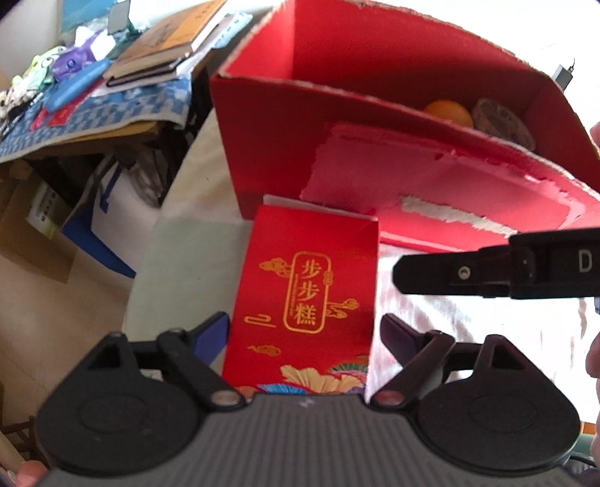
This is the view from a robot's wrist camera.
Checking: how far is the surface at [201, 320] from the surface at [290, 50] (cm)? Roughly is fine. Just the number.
27
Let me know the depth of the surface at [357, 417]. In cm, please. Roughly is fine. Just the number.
5
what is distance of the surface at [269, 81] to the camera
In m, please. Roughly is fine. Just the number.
0.10
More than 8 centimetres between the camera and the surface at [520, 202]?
yes
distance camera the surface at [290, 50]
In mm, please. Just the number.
236
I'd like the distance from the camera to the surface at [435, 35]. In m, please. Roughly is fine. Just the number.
0.20
